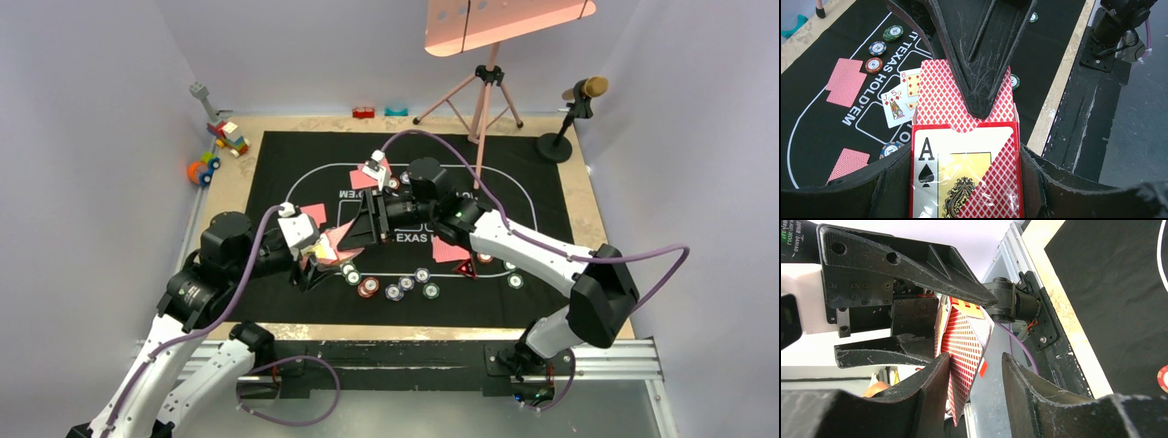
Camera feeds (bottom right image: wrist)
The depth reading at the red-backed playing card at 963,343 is 12.4cm.
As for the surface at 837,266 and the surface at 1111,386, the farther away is the surface at 1111,386.
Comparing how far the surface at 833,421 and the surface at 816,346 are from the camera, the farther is the surface at 816,346.
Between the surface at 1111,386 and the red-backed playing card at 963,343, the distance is 30.0cm.
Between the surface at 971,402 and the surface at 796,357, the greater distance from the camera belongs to the surface at 796,357.
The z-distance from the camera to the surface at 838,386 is 234.9cm.
